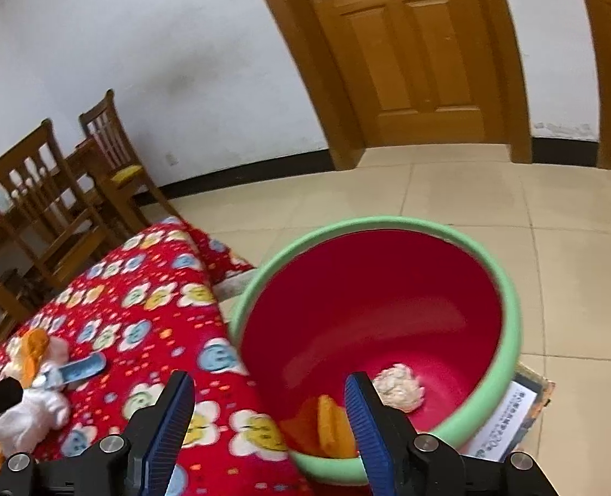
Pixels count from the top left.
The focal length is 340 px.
Order the pale wad at pixel (397, 387) and point (153, 400) by distance to the camera: which is closest? -> point (153, 400)
The printed sheet at pixel (506, 422) and point (204, 241): which of them is farther from the lens? -> point (204, 241)
Using depth, how far is the pale wad at pixel (397, 387) from the printed sheet at pixel (506, 422)? [centimeters] -> roughly 16.1 centimeters
Estimate the distance from the camera to point (224, 198). [centimeters] -> roughly 195.6 centimeters
I need the actual distance from point (407, 43) to point (204, 241), not the on-screen one. [centimeters] -> roughly 140.5 centimeters
If you stretched a string from point (355, 469) straight to point (224, 198), how long would it be? [centimeters] -> roughly 191.4 centimeters
